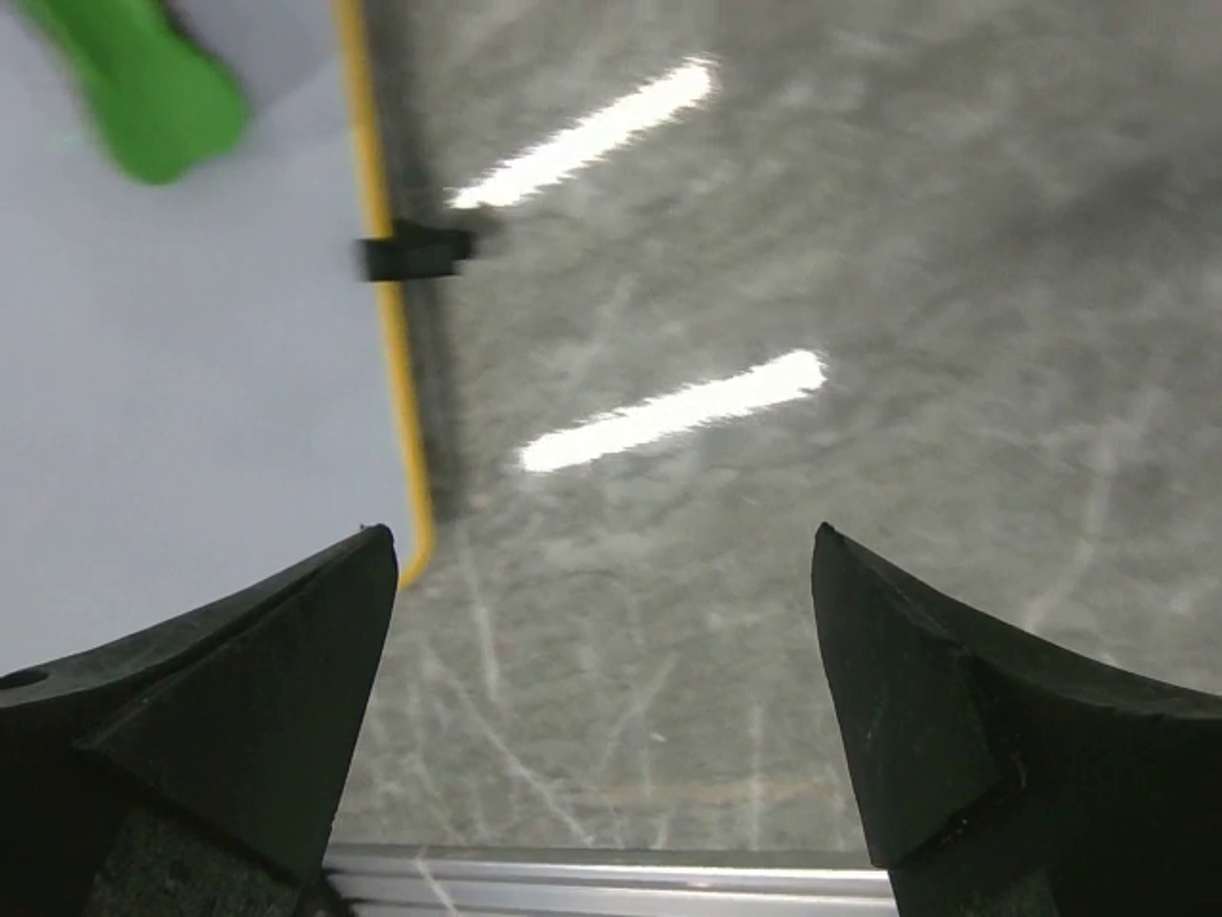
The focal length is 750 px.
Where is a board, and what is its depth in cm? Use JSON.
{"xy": [172, 363], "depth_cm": 24.0}
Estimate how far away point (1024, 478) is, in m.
0.226
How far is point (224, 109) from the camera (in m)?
0.212
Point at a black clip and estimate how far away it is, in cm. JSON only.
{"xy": [411, 253], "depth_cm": 23.6}
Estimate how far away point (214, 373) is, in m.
0.245
